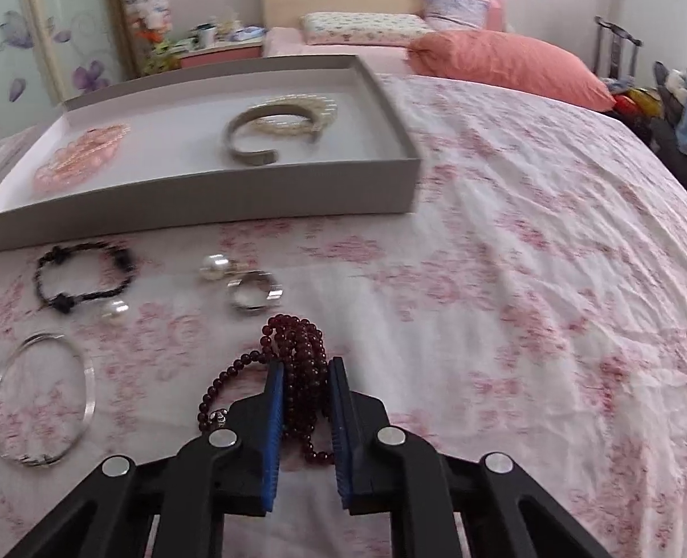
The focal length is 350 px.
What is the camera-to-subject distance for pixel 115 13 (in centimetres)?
126.4

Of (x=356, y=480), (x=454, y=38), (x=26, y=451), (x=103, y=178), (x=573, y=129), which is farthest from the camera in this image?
(x=454, y=38)

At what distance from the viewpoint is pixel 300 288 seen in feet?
0.503

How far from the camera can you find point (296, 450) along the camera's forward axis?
10.9 centimetres

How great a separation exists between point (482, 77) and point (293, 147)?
95.8 centimetres

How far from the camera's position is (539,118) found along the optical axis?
30.8 cm

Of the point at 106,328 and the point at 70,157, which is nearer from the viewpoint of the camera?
the point at 106,328

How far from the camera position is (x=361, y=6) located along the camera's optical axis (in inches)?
61.65

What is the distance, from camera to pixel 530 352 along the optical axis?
0.447 feet

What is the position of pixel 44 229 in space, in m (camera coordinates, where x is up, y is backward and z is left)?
(0.031, -0.154, 0.178)

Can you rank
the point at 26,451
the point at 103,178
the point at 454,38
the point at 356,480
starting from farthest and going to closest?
1. the point at 454,38
2. the point at 103,178
3. the point at 26,451
4. the point at 356,480

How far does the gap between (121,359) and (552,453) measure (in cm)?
18.0

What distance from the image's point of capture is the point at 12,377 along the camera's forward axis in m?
0.109

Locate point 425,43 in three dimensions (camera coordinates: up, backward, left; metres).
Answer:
(0.861, -1.061, -0.325)

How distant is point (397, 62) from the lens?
4.103 feet

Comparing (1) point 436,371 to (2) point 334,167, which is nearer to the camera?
(1) point 436,371

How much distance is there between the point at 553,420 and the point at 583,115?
432 millimetres

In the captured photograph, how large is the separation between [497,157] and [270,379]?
0.752ft

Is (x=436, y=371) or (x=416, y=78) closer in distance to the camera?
(x=436, y=371)

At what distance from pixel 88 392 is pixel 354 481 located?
0.118 meters

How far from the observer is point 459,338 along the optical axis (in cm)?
14.0

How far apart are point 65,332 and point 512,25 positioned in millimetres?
2709

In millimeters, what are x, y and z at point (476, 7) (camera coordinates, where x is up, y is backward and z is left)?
(1599, -1513, -845)
